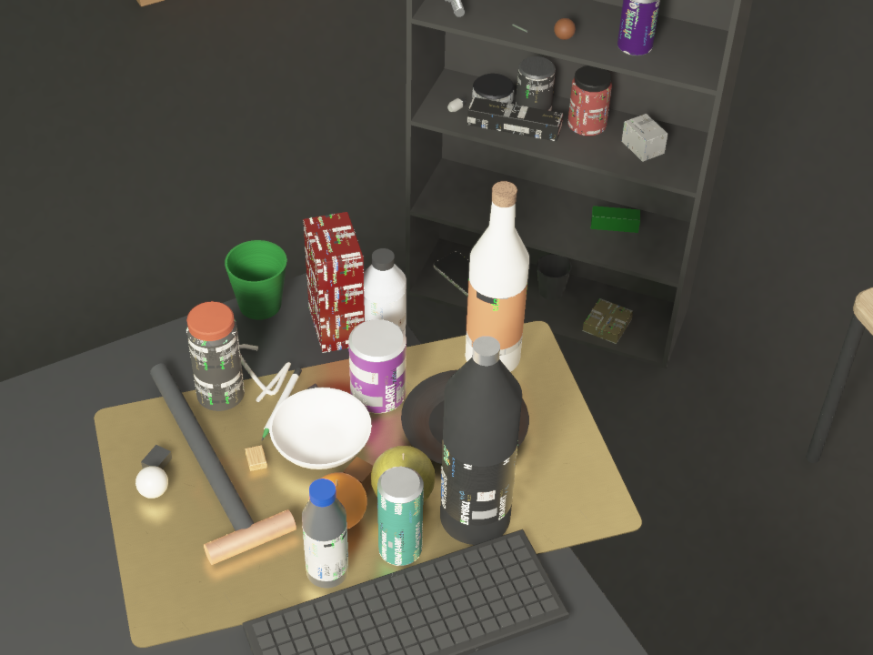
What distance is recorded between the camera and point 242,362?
1938 millimetres

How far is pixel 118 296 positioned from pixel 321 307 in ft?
4.757

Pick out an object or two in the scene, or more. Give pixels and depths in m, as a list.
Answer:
- hammer [219,480]: 1.774 m

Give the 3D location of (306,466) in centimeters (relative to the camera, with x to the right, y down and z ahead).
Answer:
(-16.2, 17.4, 178.5)

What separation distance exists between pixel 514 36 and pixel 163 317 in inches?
41.43

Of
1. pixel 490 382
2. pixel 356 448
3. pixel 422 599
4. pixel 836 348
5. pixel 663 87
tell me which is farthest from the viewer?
pixel 836 348

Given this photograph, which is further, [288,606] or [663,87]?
[663,87]

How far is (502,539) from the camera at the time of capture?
1.735 m

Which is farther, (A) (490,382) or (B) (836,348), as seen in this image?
(B) (836,348)

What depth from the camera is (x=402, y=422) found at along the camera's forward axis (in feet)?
6.093

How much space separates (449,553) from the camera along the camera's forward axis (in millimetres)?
1722

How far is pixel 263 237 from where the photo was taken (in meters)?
3.374

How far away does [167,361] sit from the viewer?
1.946 metres

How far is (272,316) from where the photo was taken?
2.008m

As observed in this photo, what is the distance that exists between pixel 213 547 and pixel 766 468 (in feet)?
5.069

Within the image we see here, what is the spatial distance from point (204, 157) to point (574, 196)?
1.005 metres

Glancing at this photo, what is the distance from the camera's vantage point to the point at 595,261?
2971 millimetres

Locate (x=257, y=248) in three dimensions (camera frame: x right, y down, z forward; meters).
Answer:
(-0.250, -0.110, 1.996)
